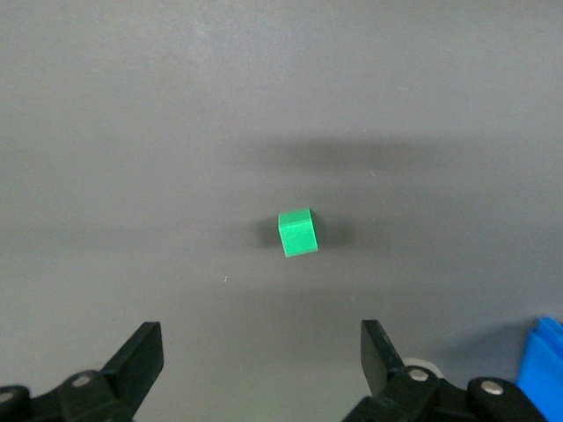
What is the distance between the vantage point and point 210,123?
0.35m

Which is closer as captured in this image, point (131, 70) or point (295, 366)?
point (131, 70)

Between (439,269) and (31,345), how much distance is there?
0.53 metres

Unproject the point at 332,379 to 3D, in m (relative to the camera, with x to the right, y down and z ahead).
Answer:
(0.068, 0.230, 0.475)

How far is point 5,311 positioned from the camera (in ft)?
1.39

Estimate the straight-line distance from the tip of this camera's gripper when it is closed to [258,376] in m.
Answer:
0.35

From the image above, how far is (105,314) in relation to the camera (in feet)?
1.41

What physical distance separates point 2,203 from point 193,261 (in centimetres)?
21.7

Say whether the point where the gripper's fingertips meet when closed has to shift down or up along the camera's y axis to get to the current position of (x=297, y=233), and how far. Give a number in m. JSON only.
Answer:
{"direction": "up", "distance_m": 0.043}

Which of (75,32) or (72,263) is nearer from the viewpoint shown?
(75,32)

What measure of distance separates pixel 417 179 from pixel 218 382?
1.234ft

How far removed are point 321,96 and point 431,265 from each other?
0.783ft

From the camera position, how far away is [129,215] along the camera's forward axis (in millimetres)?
381

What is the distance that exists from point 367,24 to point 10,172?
15.53 inches

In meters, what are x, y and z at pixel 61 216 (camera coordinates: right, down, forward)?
(-0.251, 0.002, 0.380)

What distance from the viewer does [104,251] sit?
1.300 ft

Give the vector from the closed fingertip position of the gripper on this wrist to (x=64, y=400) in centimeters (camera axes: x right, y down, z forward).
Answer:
(-5.2, -0.9, -6.8)

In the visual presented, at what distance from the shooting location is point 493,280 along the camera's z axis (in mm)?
420

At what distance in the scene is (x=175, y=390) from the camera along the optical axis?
0.48 metres

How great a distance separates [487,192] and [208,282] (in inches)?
13.35

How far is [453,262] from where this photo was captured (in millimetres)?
409

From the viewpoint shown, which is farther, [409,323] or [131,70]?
[409,323]

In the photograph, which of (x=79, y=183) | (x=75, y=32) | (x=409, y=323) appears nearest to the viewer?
(x=75, y=32)

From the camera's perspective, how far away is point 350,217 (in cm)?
38.6

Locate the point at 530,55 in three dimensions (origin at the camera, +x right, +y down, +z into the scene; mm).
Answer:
(238, -154, 327)

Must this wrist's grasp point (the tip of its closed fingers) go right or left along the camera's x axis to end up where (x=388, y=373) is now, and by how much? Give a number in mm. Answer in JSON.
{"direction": "right", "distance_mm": 45}

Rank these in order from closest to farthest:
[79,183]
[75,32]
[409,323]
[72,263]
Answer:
[75,32], [79,183], [72,263], [409,323]
